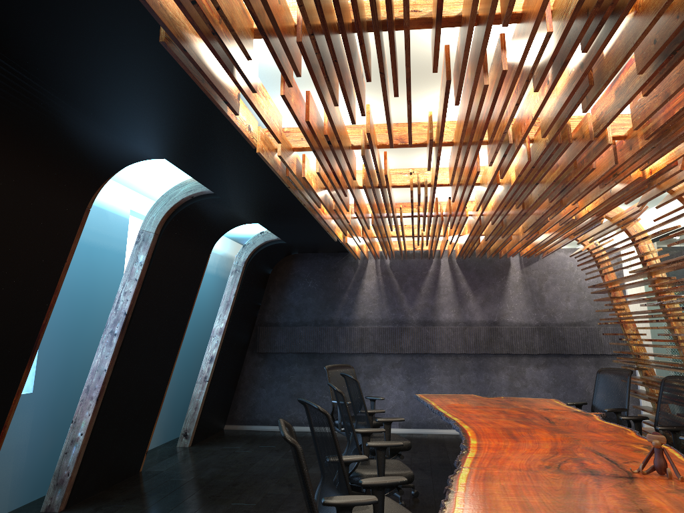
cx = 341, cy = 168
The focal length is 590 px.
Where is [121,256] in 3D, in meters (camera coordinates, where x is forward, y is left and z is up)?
(7.83, 2.95, -1.18)

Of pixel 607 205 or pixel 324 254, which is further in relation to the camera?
pixel 324 254

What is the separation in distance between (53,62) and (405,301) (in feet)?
27.3

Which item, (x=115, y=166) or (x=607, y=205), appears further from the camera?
(x=607, y=205)

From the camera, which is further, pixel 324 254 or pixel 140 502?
pixel 324 254

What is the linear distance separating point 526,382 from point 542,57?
328 inches

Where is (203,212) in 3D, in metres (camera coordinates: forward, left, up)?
(6.72, 1.59, -0.51)

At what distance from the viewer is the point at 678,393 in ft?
18.9

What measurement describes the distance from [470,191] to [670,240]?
518cm

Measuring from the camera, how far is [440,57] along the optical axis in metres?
4.24

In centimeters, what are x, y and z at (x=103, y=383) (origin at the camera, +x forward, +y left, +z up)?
(581, 237, -213)

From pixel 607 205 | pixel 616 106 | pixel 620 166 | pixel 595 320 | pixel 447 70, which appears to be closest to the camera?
pixel 447 70

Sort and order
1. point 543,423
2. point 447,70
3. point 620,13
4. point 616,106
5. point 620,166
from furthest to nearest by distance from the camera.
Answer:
1. point 543,423
2. point 620,166
3. point 616,106
4. point 447,70
5. point 620,13

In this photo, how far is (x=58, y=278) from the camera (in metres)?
4.69

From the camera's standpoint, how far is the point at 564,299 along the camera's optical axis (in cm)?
1016

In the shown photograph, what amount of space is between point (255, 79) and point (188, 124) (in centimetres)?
109

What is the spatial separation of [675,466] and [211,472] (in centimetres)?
544

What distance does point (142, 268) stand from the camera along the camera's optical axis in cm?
607

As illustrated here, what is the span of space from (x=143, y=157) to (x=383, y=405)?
7073mm

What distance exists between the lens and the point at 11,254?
4.11 metres

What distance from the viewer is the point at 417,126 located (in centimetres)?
468

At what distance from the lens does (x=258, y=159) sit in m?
4.90

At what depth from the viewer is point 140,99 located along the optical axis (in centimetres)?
366
